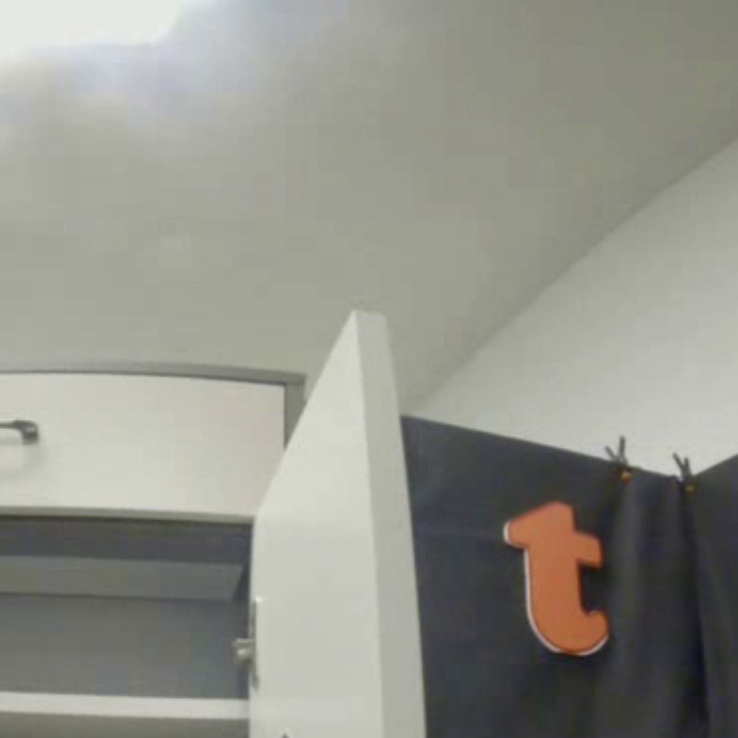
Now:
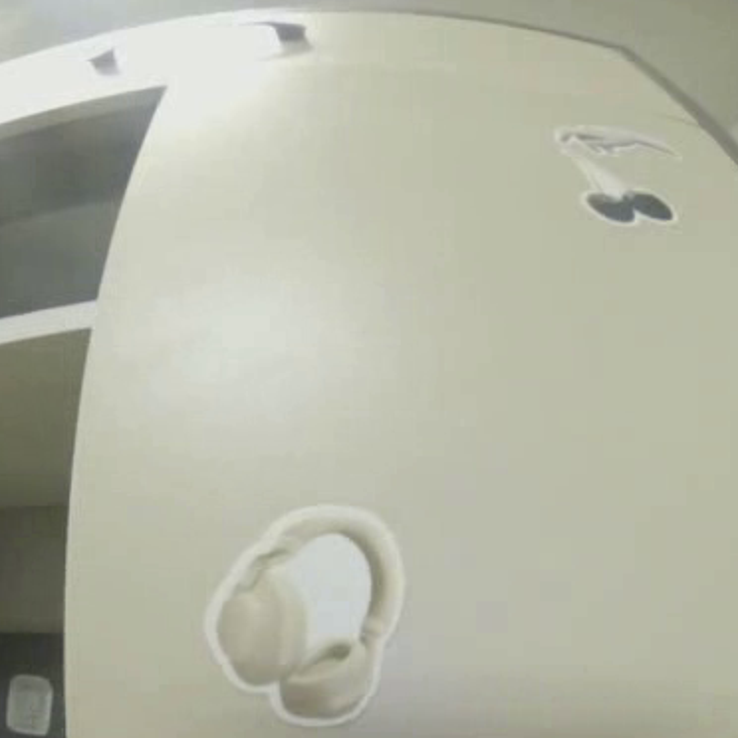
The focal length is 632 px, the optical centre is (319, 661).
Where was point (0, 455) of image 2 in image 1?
out of view
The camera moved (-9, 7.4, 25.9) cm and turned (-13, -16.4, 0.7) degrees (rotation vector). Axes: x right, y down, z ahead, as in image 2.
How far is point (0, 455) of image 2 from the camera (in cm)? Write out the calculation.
In image 1: out of view, so can't triangulate
Depth ~ 31.5 cm
